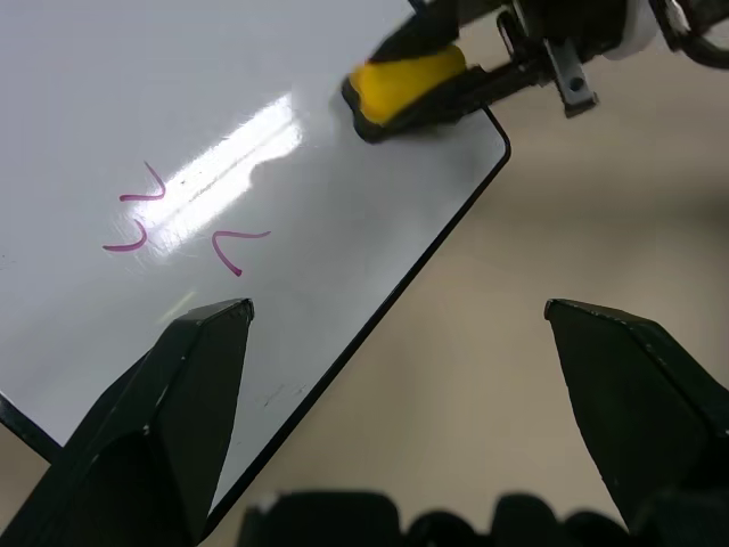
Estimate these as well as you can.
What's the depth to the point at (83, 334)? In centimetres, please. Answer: The camera sees the point at (83, 334) at a depth of 14.6 centimetres.
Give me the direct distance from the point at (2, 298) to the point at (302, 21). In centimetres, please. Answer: The 3D distance between the point at (2, 298) and the point at (302, 21) comes to 17.8 centimetres.
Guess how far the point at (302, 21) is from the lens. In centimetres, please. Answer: Measured from the camera, the point at (302, 21) is 22.2 centimetres away.
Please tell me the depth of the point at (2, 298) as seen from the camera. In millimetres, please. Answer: The point at (2, 298) is at a depth of 137 millimetres.
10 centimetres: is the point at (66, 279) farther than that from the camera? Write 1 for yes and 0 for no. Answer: 1
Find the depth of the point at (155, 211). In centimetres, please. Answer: The point at (155, 211) lies at roughly 16.6 centimetres from the camera.
